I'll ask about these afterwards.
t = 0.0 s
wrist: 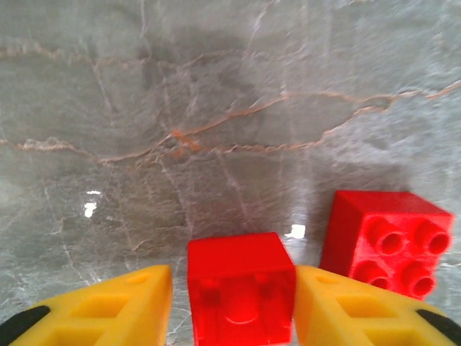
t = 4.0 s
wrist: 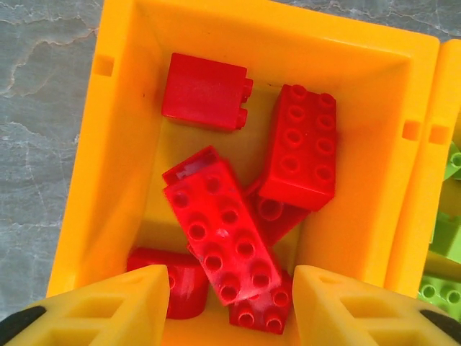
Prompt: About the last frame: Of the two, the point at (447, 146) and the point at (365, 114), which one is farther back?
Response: point at (365, 114)

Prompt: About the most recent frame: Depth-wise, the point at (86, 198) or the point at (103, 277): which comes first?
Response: point at (86, 198)

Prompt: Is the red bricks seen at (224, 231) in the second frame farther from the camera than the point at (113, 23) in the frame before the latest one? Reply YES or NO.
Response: YES

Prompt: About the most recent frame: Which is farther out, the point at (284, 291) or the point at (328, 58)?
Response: point at (284, 291)

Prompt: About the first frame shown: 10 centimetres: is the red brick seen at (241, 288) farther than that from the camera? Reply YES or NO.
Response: NO

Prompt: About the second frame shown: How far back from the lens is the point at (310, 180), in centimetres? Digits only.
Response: 13.1

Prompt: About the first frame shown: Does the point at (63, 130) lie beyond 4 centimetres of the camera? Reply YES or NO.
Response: YES

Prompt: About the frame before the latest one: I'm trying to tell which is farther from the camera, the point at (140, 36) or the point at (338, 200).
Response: point at (338, 200)

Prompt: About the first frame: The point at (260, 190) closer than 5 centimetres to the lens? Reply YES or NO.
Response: NO

